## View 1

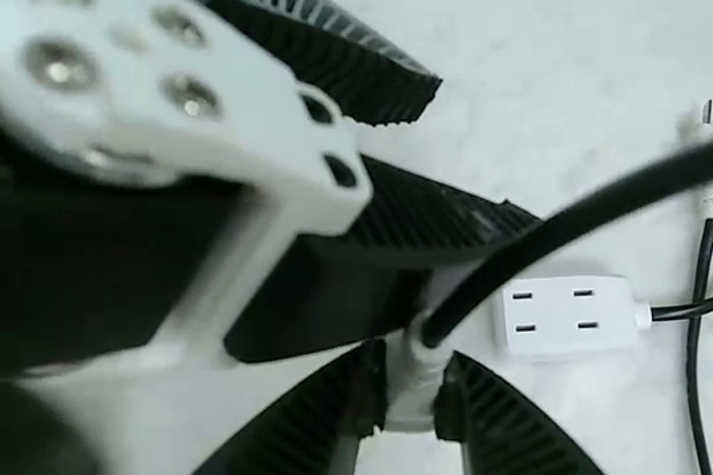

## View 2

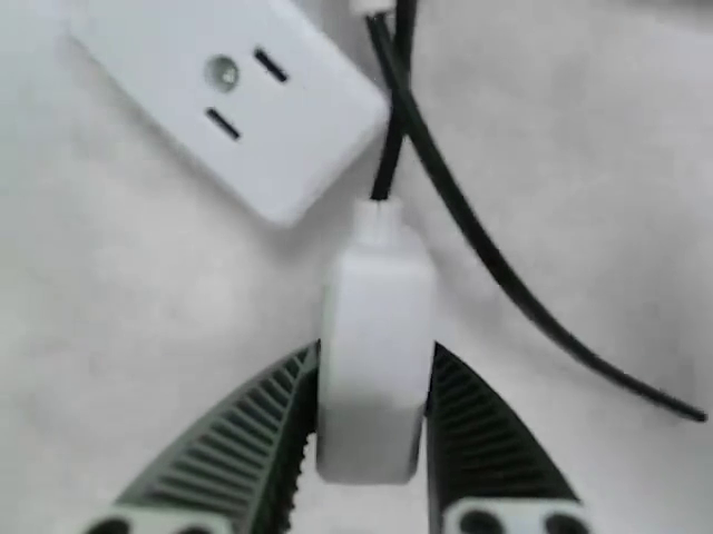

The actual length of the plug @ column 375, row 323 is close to 56 mm.
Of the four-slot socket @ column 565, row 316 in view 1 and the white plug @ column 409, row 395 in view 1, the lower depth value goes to the white plug.
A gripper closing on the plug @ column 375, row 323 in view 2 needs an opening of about 21 mm.
